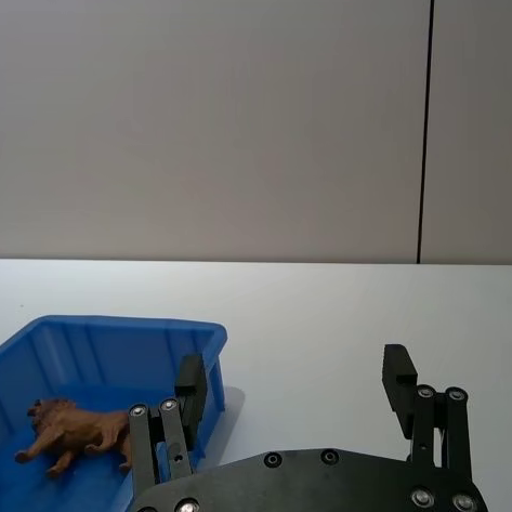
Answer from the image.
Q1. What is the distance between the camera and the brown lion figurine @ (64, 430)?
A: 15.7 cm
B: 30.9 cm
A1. B: 30.9 cm

